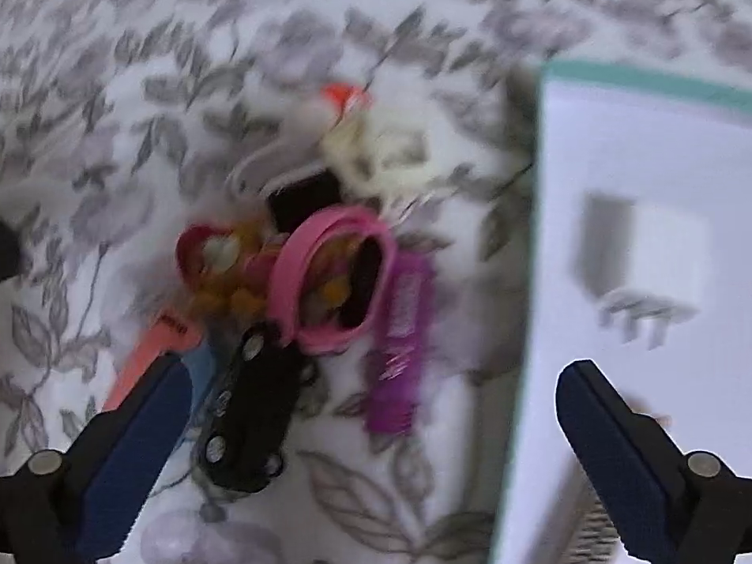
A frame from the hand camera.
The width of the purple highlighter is 0.021 m.
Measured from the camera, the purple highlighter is 0.193 m away.
